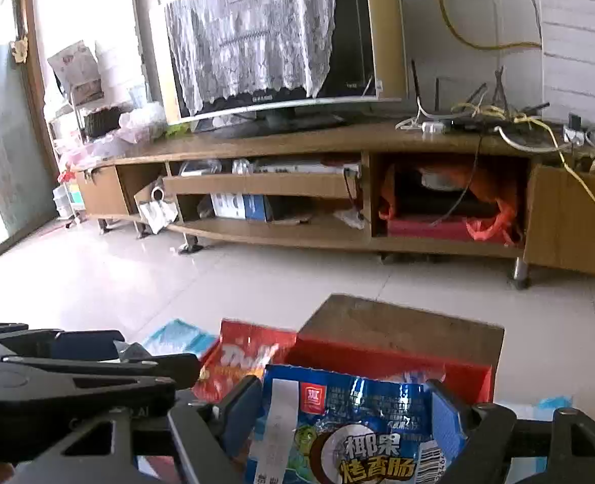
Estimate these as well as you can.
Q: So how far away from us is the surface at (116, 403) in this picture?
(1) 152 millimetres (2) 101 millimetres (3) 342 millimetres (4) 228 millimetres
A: (2) 101 millimetres
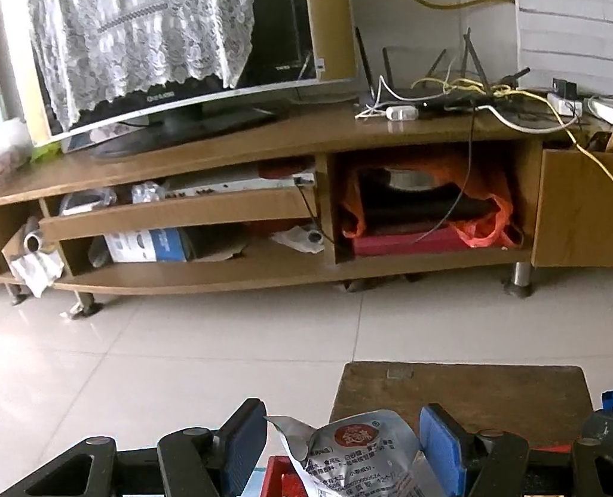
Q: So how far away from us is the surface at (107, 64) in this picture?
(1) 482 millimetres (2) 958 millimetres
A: (2) 958 millimetres
